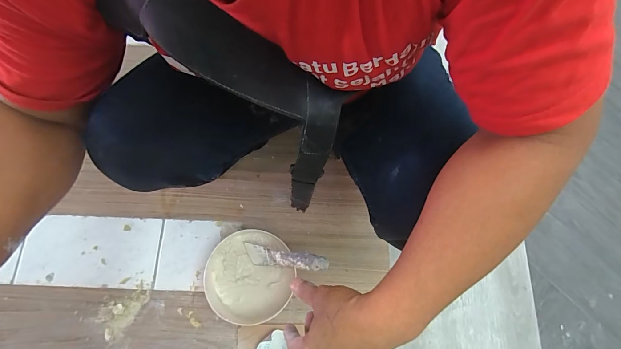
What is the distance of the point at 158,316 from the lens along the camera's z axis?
0.65 meters

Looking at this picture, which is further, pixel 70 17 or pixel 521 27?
pixel 70 17

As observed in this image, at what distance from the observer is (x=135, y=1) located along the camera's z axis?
0.765 feet

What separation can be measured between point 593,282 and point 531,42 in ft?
2.36

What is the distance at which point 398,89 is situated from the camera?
1.277 feet

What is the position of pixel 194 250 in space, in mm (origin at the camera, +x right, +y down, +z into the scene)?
(-257, 169, 688)

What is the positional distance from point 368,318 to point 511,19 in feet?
0.82

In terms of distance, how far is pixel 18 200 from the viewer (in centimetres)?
31.4

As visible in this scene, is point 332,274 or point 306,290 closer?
point 306,290

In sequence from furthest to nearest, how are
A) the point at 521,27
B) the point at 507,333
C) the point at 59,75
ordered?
the point at 507,333 > the point at 59,75 > the point at 521,27

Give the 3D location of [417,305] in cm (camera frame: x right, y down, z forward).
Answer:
(9.3, 11.3, 26.5)

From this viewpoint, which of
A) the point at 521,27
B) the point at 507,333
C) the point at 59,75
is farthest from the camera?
the point at 507,333

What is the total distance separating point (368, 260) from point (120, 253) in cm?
54.5

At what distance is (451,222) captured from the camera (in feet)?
0.85

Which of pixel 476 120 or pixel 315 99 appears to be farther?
pixel 315 99

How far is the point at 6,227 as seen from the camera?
301 mm

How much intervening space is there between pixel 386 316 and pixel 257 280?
438mm

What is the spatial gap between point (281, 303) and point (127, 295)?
0.33 meters

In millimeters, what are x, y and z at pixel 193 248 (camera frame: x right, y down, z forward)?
(-258, 164, 689)

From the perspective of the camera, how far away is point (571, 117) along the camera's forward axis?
0.22 meters

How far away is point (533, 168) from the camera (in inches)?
9.43

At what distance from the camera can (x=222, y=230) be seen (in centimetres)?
69.8

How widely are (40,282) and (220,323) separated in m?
0.40
